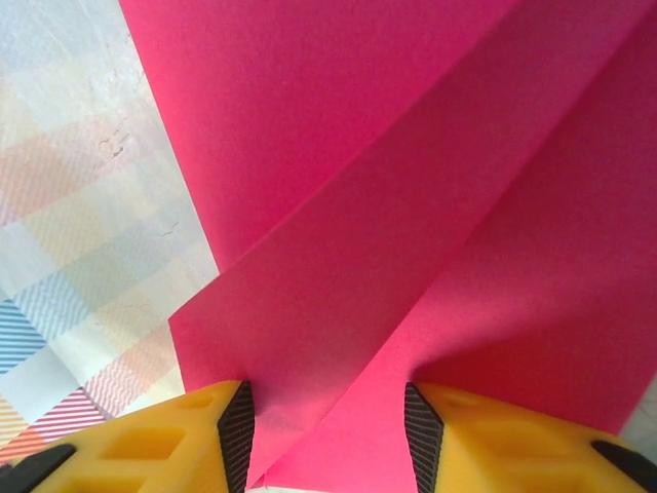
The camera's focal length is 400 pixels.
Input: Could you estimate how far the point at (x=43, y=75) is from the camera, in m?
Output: 0.116 m or so.
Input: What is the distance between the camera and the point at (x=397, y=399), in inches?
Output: It's roughly 3.7 in from the lens.
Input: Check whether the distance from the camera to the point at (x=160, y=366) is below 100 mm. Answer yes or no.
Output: no
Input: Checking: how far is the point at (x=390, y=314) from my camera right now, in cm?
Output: 7.4 cm from the camera.
